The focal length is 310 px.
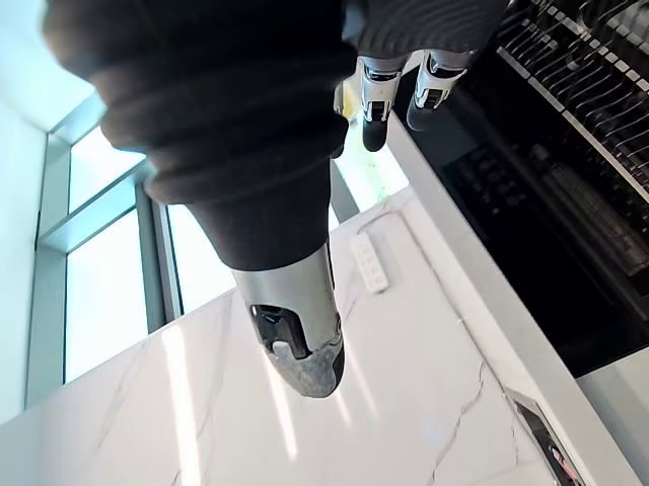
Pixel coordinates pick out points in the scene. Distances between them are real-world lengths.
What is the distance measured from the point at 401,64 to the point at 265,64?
126 mm

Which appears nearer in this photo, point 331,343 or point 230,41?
point 230,41

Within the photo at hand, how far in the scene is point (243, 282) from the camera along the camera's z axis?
0.07 metres

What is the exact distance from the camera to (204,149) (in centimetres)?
5.4

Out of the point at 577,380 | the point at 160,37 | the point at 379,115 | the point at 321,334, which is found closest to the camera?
the point at 160,37

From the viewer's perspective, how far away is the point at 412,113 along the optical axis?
0.19 metres

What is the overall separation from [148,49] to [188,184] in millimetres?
21

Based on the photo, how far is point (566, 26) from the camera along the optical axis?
0.50m

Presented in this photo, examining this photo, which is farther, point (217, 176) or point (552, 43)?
point (552, 43)

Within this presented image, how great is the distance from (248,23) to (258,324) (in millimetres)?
62

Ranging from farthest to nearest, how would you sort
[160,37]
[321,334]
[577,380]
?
[577,380] → [321,334] → [160,37]

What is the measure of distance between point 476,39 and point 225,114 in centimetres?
8.0

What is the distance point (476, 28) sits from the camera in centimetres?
8.4

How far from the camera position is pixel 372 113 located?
18.0 cm

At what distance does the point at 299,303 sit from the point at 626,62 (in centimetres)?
65.4

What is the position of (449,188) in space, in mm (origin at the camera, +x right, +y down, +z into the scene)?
(264, -129, 610)

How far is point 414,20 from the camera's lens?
75 mm

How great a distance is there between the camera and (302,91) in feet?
0.18

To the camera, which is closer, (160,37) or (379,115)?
(160,37)

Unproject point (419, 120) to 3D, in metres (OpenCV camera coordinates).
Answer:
(0.063, -0.081, 0.188)

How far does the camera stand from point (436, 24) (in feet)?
0.26

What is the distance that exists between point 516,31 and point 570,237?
15.27 inches

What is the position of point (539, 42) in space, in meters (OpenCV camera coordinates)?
(0.386, -0.366, 0.527)
